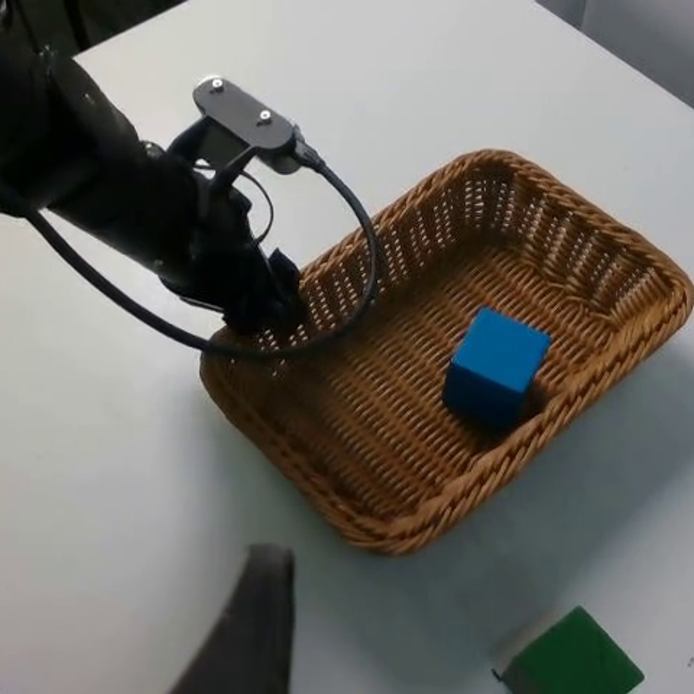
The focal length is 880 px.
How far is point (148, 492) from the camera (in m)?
0.602
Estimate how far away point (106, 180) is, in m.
0.422
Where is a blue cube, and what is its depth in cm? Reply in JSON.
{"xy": [495, 365], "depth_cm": 56.3}
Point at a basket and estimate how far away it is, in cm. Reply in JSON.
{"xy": [350, 418], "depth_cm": 61.1}
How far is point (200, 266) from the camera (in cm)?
51.2
